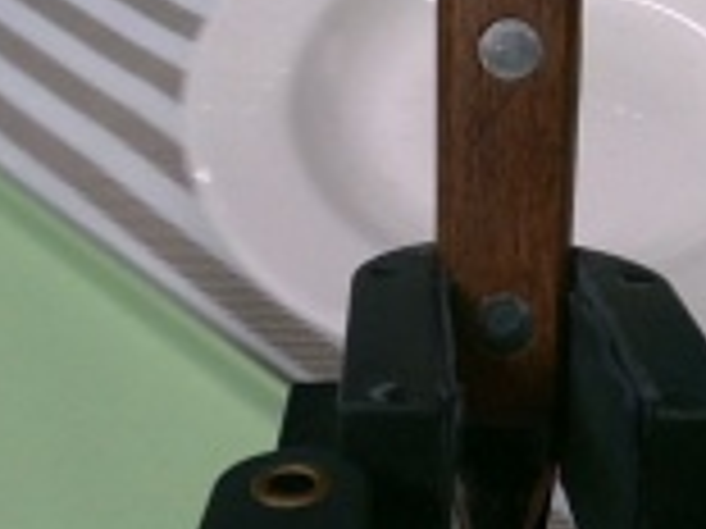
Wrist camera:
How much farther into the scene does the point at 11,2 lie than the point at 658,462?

32 cm

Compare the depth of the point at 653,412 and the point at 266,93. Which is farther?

the point at 266,93

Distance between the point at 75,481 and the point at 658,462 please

22 cm

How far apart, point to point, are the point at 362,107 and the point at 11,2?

16 cm

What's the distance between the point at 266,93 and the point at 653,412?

23 cm

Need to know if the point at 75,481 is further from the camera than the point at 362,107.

nope

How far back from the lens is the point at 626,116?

29 cm

